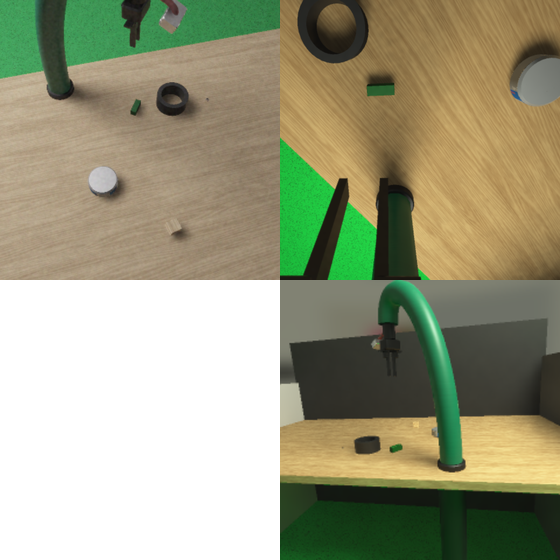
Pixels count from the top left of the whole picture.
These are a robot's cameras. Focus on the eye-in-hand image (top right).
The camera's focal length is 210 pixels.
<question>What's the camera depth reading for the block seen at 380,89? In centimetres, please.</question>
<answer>37.7 centimetres.</answer>
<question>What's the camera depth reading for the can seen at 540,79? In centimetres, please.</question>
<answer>39.4 centimetres.</answer>
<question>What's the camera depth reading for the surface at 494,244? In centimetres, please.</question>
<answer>60.3 centimetres.</answer>
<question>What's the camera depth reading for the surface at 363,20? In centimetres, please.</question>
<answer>30.8 centimetres.</answer>
